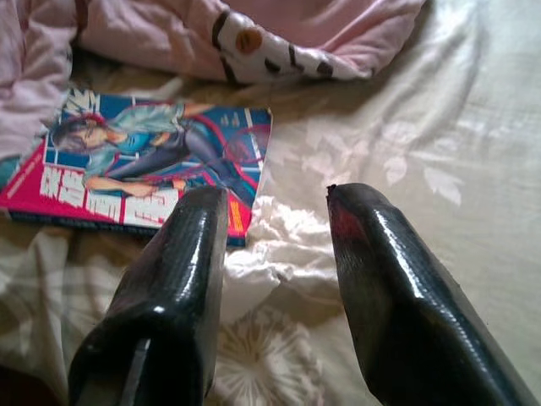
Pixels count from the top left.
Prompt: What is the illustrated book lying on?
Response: The pale, patterned sheet

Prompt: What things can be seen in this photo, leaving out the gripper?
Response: A comic-style book, a pink blanket and a pale bed sheet

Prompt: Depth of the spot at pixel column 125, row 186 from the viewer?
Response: 27.2 centimetres

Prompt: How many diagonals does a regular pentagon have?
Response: Five

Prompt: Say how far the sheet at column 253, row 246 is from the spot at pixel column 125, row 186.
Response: 11.7 centimetres

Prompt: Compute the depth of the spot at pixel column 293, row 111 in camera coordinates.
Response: 34.7 centimetres

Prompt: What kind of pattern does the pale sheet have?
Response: It has a floral pattern with leaves and a large flower-like burst.

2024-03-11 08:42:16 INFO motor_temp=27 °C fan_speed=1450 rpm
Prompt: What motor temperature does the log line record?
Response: 27 °C

